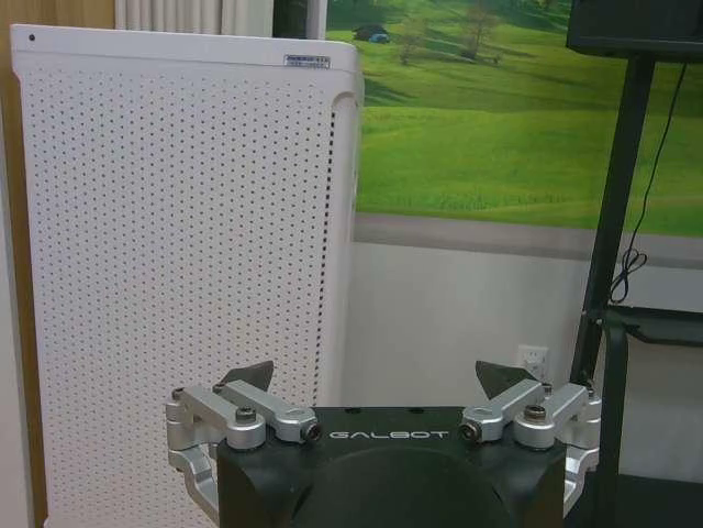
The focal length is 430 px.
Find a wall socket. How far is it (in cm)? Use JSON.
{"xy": [533, 358], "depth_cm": 123.3}
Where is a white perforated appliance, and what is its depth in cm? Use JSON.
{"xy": [191, 158], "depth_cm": 70.2}
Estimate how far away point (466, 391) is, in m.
1.288
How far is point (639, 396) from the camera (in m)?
1.238
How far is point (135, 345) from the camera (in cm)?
77.7
